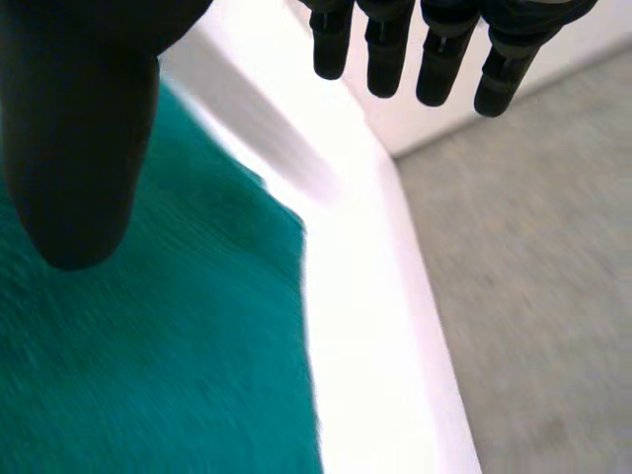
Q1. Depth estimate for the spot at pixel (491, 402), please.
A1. 58.2 cm

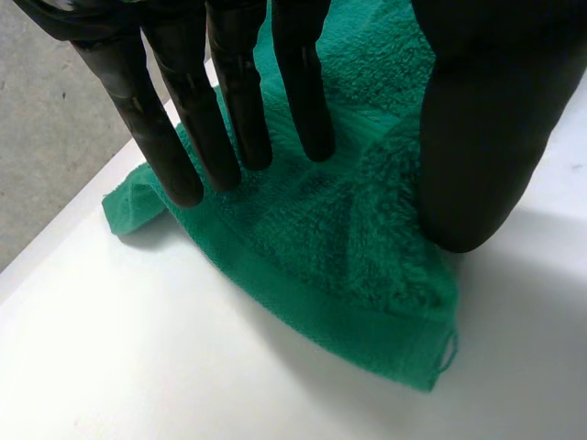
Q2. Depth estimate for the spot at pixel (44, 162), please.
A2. 50.5 cm

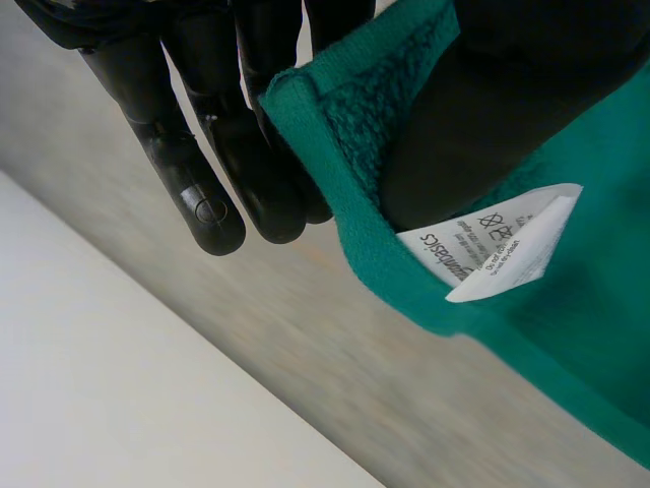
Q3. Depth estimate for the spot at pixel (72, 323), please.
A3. 62.1 cm

